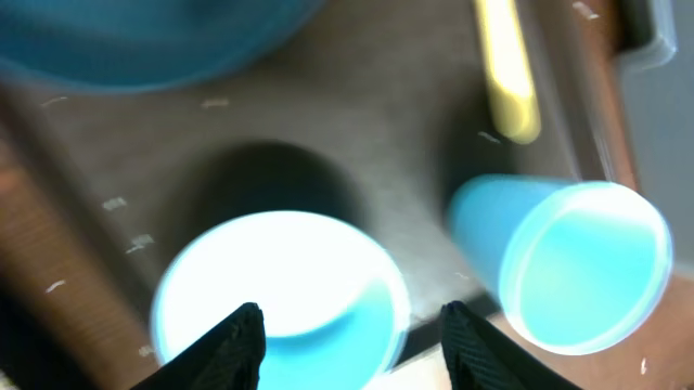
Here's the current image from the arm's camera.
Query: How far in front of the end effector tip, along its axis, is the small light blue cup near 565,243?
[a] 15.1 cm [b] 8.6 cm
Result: b
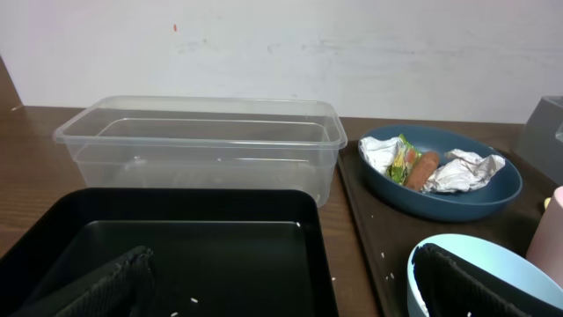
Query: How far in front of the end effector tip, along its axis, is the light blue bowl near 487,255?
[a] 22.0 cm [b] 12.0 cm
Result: b
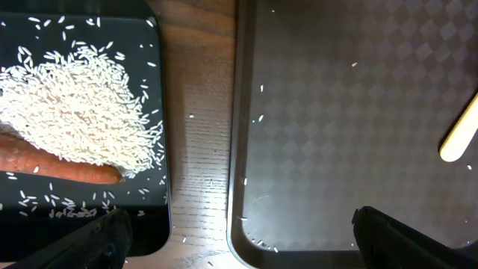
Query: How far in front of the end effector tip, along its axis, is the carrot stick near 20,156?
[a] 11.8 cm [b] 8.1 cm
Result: b
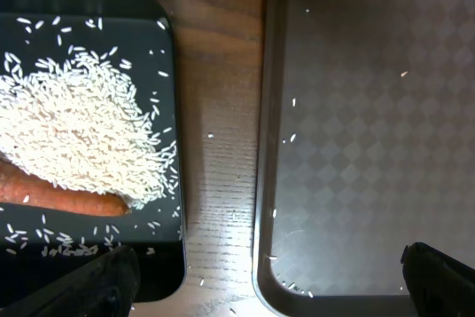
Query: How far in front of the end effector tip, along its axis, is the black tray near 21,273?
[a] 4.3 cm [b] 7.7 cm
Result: b
